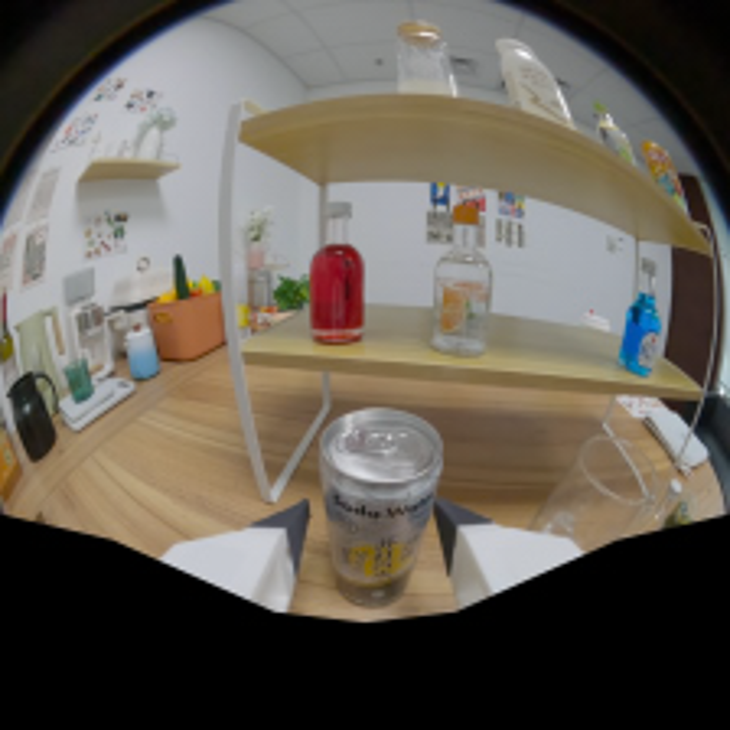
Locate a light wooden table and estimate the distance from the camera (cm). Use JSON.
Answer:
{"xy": [180, 464], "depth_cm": 27.9}

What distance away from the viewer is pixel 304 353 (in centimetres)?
18.0

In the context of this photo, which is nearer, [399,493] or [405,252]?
[399,493]

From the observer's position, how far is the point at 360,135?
0.509 ft

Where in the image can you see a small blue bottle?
(640, 334)

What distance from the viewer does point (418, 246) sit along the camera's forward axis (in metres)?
1.800

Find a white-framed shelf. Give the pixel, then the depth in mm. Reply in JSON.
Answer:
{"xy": [526, 360], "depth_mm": 175}

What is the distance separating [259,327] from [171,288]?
0.333 metres

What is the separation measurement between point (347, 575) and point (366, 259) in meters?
1.974

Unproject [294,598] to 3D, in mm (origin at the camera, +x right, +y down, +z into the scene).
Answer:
(-52, 173, 154)

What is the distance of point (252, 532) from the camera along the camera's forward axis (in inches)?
3.47

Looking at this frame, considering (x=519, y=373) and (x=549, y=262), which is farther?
(x=549, y=262)

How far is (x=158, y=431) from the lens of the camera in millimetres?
332

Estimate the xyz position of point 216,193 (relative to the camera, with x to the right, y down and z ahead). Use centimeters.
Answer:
(-67.3, -78.7, 97.9)

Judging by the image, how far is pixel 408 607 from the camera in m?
0.149

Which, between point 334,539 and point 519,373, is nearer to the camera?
point 334,539

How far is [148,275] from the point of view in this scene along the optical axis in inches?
21.98

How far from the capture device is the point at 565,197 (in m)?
0.207

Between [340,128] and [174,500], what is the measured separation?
1.204 feet

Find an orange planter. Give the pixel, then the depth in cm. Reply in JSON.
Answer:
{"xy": [187, 321], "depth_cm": 54.9}

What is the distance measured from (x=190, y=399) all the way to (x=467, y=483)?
1.481ft

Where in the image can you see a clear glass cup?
(611,490)

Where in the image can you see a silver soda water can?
(379, 506)
